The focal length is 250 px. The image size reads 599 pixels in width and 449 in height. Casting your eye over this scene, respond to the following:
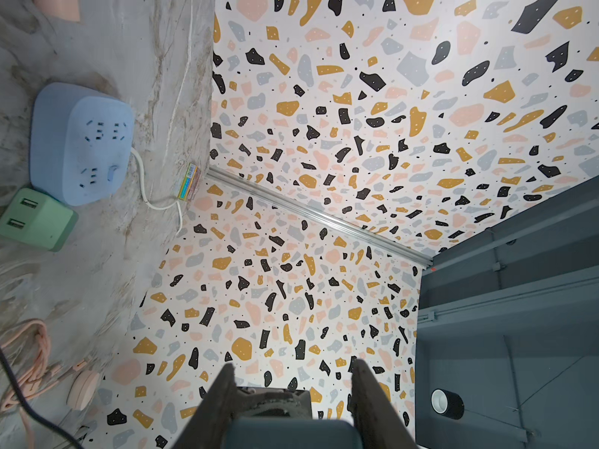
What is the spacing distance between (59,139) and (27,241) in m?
0.082

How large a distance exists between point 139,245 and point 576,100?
0.905 m

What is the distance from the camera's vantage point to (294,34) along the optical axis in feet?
1.711

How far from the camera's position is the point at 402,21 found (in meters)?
0.476

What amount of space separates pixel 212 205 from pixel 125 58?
596 millimetres

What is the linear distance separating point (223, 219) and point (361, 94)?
54.4 centimetres

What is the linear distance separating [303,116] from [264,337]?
0.606 m

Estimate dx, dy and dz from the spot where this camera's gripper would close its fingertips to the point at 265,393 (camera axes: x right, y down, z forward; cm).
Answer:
(-1.4, 2.9, 3.5)

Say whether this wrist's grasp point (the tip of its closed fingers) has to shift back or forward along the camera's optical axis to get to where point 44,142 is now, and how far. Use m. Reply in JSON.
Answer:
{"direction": "forward", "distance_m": 0.101}

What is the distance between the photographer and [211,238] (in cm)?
80.6

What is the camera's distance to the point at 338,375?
803mm

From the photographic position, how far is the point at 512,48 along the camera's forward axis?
1.584ft

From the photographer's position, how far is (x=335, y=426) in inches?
2.89

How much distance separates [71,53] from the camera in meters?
0.210

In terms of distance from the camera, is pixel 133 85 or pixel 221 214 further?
pixel 221 214

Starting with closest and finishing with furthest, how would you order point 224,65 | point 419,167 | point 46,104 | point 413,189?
point 46,104
point 224,65
point 419,167
point 413,189

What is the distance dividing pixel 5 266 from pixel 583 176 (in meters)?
1.087

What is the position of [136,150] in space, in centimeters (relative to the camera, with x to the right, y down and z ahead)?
(-23.4, -9.9, 35.5)

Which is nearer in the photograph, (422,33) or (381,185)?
(422,33)

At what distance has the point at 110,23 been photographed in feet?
0.789

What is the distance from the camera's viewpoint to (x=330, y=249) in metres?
0.975

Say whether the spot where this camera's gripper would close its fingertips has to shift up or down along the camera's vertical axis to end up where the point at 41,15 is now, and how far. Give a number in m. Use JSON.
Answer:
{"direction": "up", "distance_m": 0.194}

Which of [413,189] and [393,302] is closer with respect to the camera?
[413,189]

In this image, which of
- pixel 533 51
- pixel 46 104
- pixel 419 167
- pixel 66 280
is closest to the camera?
pixel 46 104

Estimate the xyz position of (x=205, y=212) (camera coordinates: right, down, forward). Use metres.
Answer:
(-0.316, -0.035, 0.832)

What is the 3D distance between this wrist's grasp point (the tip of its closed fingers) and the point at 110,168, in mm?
281

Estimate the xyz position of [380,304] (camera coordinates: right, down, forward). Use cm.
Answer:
(30.8, 28.8, 97.2)
